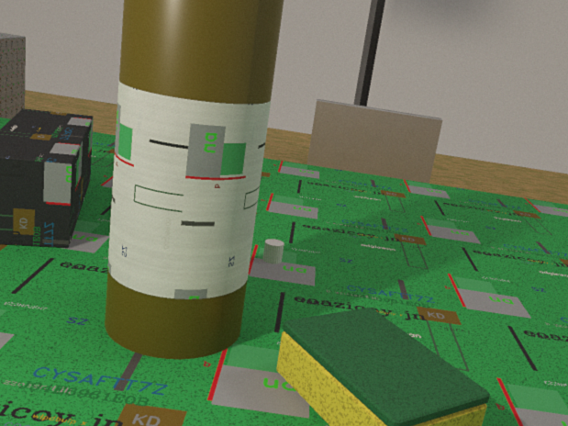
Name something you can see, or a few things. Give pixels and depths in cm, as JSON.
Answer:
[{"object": "sponge", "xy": [381, 389], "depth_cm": 32.0}, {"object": "cap", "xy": [272, 251], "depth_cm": 54.7}, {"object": "box", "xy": [32, 180], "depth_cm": 50.0}]

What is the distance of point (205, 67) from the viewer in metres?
0.335

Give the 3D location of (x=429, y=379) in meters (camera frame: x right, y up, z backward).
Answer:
(0.077, -0.088, -0.335)

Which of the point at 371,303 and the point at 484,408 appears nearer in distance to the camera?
the point at 484,408

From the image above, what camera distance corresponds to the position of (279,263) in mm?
554

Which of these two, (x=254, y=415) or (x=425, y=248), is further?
(x=425, y=248)

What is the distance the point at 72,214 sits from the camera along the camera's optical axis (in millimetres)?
540

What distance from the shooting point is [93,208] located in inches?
24.48

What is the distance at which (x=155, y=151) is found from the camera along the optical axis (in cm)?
35.0

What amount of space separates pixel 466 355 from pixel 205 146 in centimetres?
23.4

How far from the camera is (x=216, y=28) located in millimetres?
330

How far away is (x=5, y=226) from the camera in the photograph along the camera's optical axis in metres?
0.508

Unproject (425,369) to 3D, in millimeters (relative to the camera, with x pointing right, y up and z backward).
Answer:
(77, -85, -345)

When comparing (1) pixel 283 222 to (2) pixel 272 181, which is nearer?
(1) pixel 283 222

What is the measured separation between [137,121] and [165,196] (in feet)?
0.142

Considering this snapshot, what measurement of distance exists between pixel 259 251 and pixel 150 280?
8.30 inches

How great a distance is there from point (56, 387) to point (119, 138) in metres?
0.140

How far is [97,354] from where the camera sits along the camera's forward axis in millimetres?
380
